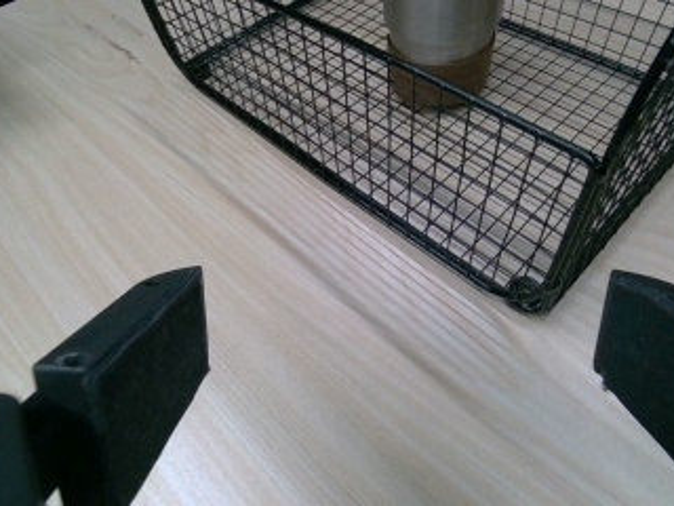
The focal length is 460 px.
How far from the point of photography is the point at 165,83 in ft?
1.204

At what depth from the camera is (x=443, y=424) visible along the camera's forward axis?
0.196m

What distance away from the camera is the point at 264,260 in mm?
257

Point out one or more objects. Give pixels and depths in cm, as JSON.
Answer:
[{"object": "cup", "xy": [443, 49], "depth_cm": 26.4}]

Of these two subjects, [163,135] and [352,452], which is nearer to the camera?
[352,452]

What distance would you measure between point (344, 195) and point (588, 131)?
0.159 m

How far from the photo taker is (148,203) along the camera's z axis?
0.293 meters

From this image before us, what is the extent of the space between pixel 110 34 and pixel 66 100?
0.312ft

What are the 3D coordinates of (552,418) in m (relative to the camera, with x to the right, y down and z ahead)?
(0.093, 0.071, 0.192)

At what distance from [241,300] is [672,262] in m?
0.224

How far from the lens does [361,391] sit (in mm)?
209

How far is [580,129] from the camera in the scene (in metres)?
0.282

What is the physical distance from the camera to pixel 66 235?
0.286m

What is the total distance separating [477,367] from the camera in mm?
209

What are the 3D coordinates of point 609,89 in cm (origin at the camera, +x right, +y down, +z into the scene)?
(18.5, -11.1, 30.1)

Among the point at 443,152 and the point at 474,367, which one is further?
the point at 443,152

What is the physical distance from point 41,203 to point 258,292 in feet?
0.557

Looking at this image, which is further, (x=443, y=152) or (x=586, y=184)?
(x=443, y=152)
